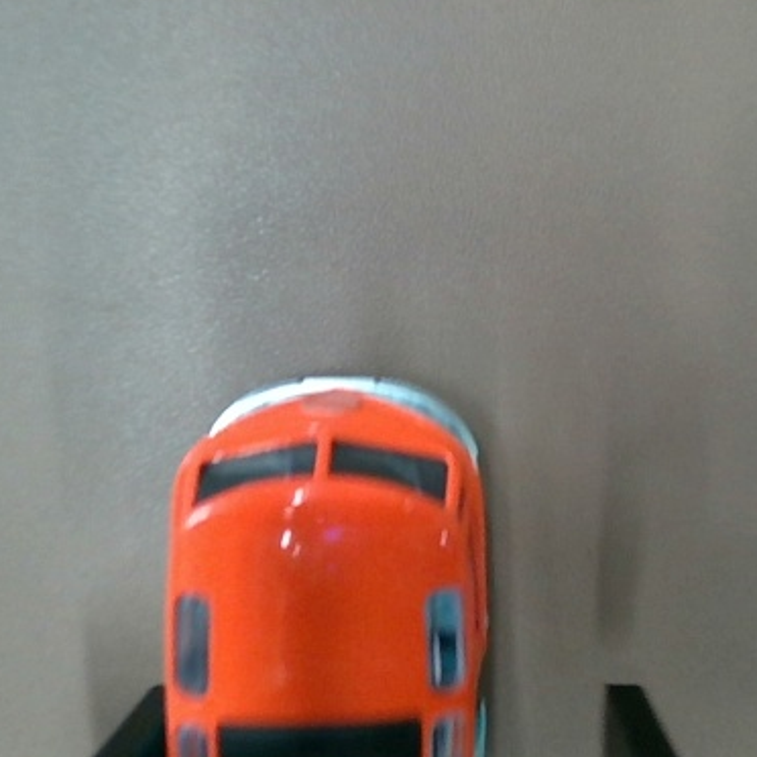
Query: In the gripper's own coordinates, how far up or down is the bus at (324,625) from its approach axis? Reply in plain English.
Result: In the gripper's frame, the bus at (324,625)'s up/down displacement from the approach line is 3.8 centimeters up.
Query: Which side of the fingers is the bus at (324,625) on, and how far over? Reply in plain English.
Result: Laterally, the bus at (324,625) lies away from the gripper tips by 0.6 centimeters to the left.
